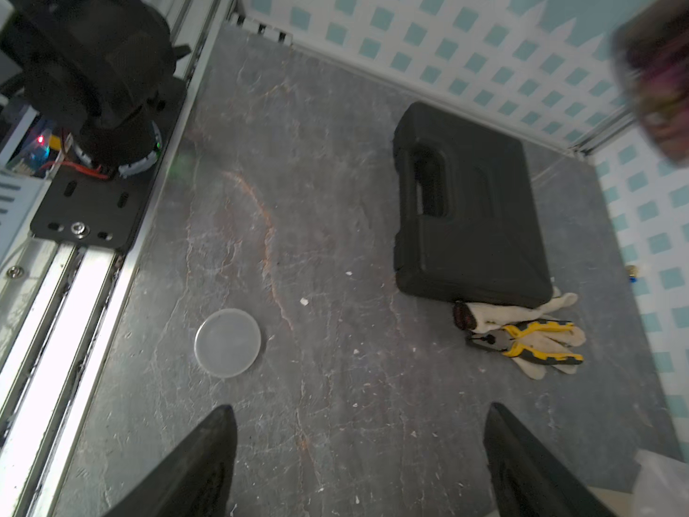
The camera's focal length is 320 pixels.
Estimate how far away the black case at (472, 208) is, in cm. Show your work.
Real span ≈ 23.0 cm
Opposite edges: (472, 121), (473, 302)
Span in the image = √((473 − 472)² + (302 − 121)²) = 181 px
Depth = focal length × real span ÷ span in the image = 320 × 23.0 ÷ 181 = 40.7 cm
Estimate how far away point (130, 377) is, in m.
0.255
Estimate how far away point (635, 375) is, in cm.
47.0
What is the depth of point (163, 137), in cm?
32.9
